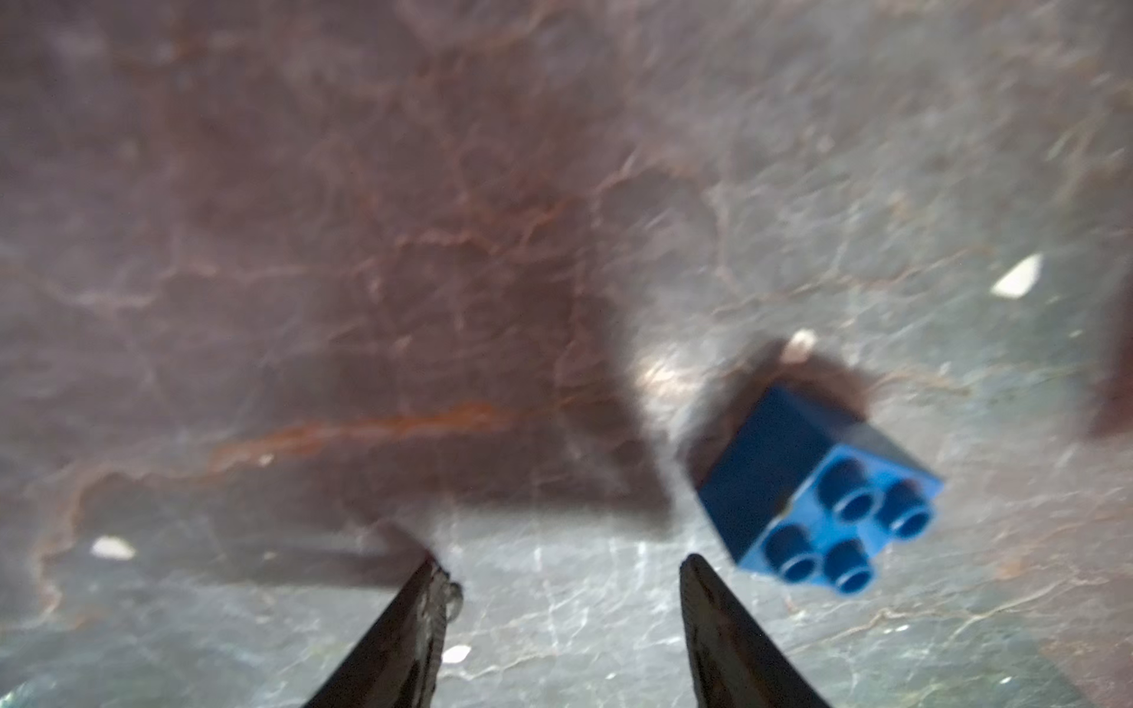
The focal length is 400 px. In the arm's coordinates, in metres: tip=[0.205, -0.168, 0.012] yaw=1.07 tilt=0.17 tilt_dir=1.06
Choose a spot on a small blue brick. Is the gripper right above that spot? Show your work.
Small blue brick: at (815, 490)
Where the gripper would land: (560, 558)
Error right in the image ≈ 0.044 m
Error up in the image ≈ 0.033 m
Image right, in the arm's axes = (cos(yaw), sin(yaw)) = (cos(1.07), sin(1.07)) = (0.480, 0.877)
Image up, in the arm's axes = (-sin(yaw), cos(yaw)) = (-0.877, 0.480)
Move = error right × image right + error up × image up = 0.044 × (0.480, 0.877) + 0.033 × (-0.877, 0.480) = (-0.008, 0.054) m
New position = tip + move = (0.205, -0.168) + (-0.008, 0.054) = (0.197, -0.114) m
Length of the move = √((-0.008)² + 0.054²) = 0.055 m
Lined up (within 0.02 m)? 0.055 ≥ 0.02, so no
